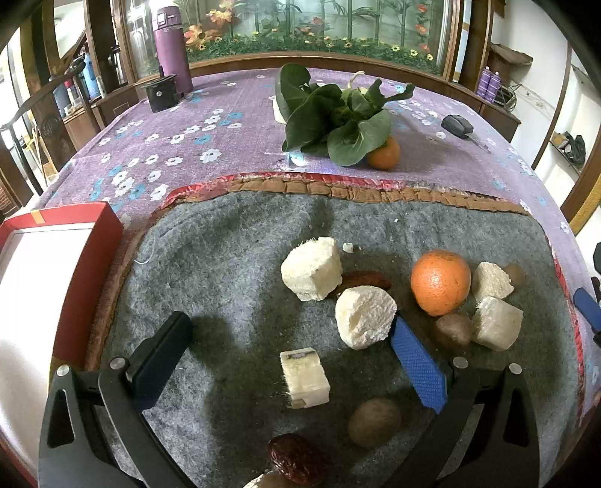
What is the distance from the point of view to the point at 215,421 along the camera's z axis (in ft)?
0.24

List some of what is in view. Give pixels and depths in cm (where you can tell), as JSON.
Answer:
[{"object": "purple flowered tabletop", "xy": [188, 143], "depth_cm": 23.0}, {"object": "brown round fruit", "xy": [374, 422], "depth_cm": 6.5}, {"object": "purple bottle", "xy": [171, 45]}, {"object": "round white chunk", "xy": [364, 317], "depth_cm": 9.0}, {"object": "grey felt mat", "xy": [233, 263], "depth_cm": 12.6}, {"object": "wrinkled red date", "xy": [297, 464]}]

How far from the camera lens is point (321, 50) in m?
0.85

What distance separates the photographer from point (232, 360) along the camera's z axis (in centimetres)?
9.4

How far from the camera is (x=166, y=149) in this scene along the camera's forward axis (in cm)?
22.5

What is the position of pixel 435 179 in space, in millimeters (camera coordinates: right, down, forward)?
(136, -61, 179)

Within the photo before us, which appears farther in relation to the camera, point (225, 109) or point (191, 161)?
point (225, 109)

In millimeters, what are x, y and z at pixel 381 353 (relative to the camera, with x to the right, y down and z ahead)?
(45, 52, 97)

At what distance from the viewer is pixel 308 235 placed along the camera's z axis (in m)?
0.13

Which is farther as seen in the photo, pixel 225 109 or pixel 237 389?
pixel 225 109

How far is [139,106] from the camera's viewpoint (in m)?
0.35

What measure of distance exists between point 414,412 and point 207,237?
0.15 metres

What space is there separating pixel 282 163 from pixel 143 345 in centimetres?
17.4

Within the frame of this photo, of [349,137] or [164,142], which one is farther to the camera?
[164,142]

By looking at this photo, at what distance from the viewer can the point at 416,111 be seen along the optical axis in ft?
1.01

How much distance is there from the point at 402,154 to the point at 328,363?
210 mm

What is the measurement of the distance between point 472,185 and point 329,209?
0.584 feet

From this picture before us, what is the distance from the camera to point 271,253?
0.12 m
